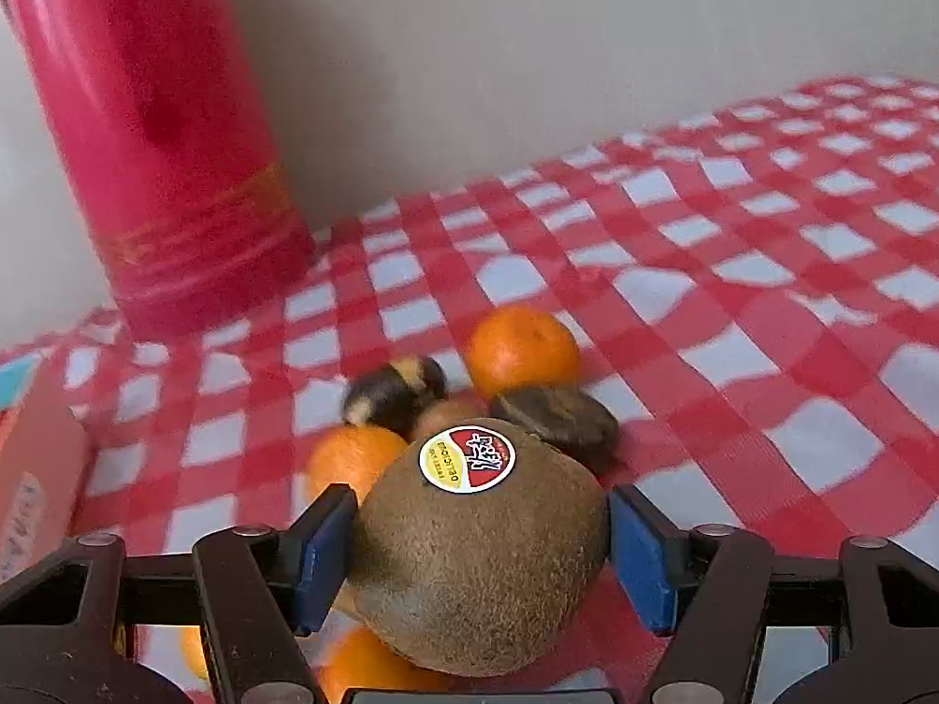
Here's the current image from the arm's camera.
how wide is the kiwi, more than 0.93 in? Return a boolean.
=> true
